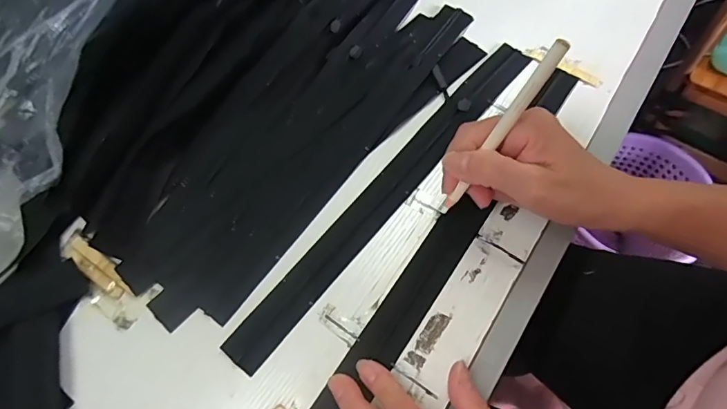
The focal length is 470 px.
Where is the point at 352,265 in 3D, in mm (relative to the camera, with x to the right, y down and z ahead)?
(-8, 46, 354)

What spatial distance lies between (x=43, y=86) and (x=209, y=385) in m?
0.239

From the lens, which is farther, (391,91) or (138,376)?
(391,91)

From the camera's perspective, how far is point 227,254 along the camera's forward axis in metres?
0.358

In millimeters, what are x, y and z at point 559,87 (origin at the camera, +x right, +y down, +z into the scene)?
(174, -104, 416)

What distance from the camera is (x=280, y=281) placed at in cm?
34.6

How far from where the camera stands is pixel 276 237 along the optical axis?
14.23 inches

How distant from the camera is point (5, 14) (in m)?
0.377

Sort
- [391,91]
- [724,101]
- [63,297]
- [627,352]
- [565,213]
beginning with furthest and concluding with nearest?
[724,101] → [627,352] → [391,91] → [63,297] → [565,213]

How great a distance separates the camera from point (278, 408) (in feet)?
1.013

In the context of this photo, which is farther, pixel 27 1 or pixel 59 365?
pixel 27 1

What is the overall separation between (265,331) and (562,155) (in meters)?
0.233

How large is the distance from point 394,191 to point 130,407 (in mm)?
240

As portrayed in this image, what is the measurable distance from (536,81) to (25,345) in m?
0.383

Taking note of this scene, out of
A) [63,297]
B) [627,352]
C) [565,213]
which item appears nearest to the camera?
[565,213]

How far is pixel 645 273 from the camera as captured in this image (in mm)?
458

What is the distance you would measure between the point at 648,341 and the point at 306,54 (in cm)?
42.1

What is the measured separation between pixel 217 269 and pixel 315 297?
78mm

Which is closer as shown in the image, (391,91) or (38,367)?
(38,367)

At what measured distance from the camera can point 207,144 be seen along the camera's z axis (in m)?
0.386

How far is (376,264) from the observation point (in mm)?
353

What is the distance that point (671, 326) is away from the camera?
0.445 metres

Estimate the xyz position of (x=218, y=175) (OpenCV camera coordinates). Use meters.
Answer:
(-0.117, -0.023, 0.378)
